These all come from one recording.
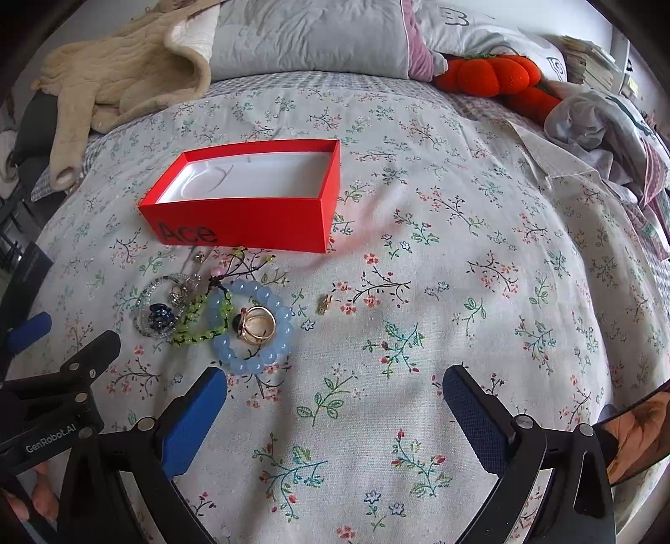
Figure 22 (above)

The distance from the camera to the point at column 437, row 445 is 5.3 in.
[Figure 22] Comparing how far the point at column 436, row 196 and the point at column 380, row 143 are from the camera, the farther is the point at column 380, row 143.
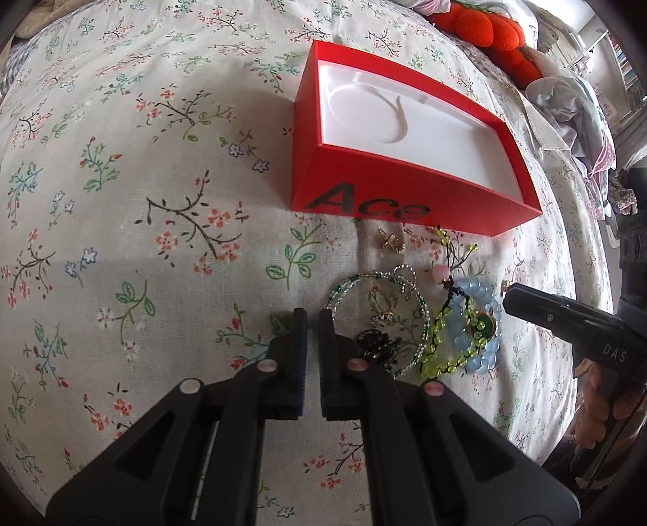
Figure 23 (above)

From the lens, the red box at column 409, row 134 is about 5.1 in away.
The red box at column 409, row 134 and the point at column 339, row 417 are 5.9 in apart.
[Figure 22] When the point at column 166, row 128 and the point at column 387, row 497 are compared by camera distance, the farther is the point at column 166, row 128.
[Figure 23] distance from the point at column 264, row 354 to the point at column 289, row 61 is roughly 8.9 in
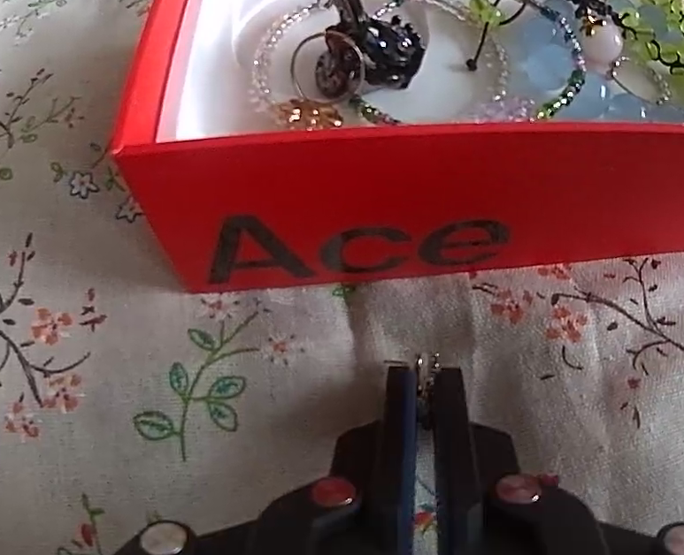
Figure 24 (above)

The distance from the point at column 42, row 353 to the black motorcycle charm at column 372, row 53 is 4.2 in.
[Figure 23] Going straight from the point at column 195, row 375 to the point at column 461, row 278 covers 6.7 in.
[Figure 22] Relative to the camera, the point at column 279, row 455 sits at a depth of 5.0 in.
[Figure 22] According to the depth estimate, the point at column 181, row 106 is 13.8 in from the camera.
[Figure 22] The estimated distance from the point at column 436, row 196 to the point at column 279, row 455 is 10.9 in.
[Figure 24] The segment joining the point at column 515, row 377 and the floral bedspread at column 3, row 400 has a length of 5.0 in.
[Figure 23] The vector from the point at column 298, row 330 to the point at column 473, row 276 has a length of 5.3 in.
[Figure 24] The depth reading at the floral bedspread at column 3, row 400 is 4.5 in.
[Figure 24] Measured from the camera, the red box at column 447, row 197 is 4.1 in away.
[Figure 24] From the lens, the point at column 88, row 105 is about 6.2 in away.
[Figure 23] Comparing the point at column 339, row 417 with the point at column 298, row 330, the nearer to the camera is the point at column 339, row 417.
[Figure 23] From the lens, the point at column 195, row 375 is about 3.8 in away.
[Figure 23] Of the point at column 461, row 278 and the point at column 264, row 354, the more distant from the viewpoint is the point at column 461, row 278.
